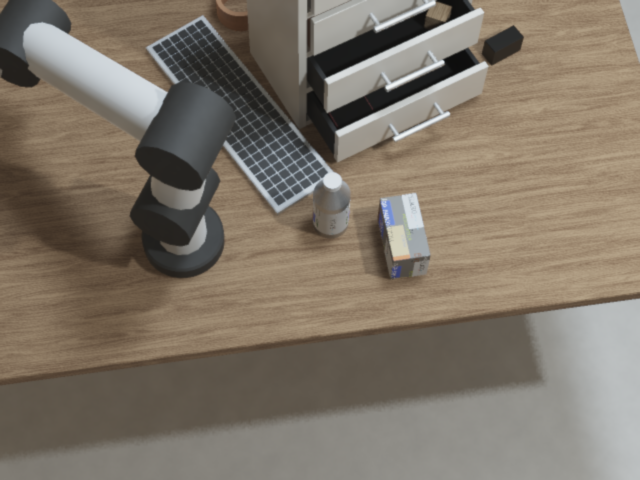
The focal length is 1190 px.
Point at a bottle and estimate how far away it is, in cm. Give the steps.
Position in the image: (331, 206)
Opposite edges: (313, 206), (349, 206)
Span in the image = 349 - 313 = 36 px
Real span ≈ 6.1 cm
Depth = focal length · real span / span in the image = 1190 · 6.1 / 36 = 201.6 cm
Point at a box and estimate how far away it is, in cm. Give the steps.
Position in the image: (403, 236)
Opposite edges: (395, 196), (412, 275)
Span in the image = √((412 - 395)² + (275 - 196)²) = 81 px
Real span ≈ 13.9 cm
Depth = focal length · real span / span in the image = 1190 · 13.9 / 81 = 204.2 cm
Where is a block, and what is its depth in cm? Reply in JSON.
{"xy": [437, 16], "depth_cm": 210.9}
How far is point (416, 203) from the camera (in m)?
2.039
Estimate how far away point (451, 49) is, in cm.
210.0
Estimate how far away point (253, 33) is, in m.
2.181
